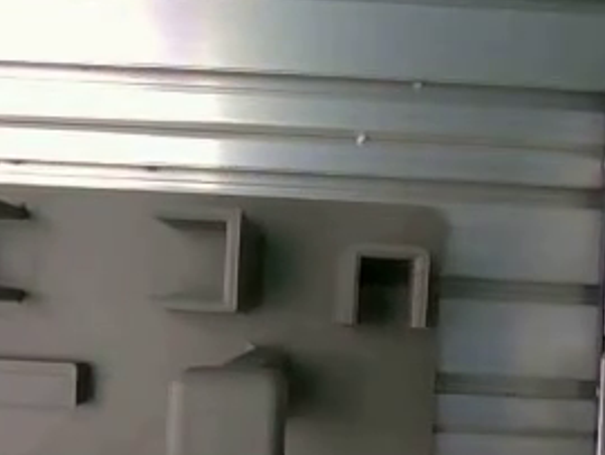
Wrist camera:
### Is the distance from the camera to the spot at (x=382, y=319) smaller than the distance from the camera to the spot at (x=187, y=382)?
no

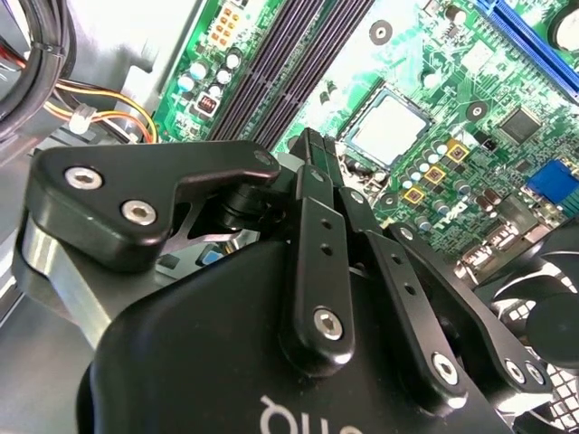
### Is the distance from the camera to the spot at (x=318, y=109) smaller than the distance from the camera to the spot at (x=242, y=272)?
no

